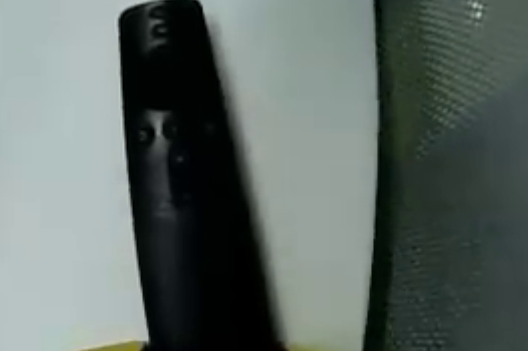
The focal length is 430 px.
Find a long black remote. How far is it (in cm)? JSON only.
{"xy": [211, 335], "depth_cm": 10.7}
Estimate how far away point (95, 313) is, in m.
0.129
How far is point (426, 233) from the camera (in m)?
0.140
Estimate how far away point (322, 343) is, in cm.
12.4
